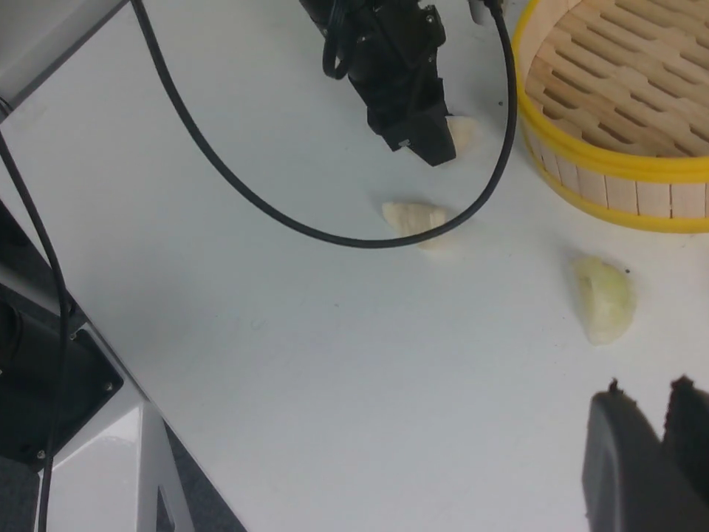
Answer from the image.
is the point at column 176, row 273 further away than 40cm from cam yes
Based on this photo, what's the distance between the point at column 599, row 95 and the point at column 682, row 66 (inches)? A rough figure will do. 2in
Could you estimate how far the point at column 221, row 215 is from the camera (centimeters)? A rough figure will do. 60cm
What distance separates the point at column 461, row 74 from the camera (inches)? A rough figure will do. 22in
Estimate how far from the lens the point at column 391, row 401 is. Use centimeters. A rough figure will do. 44cm
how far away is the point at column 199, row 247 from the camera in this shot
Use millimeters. 588mm
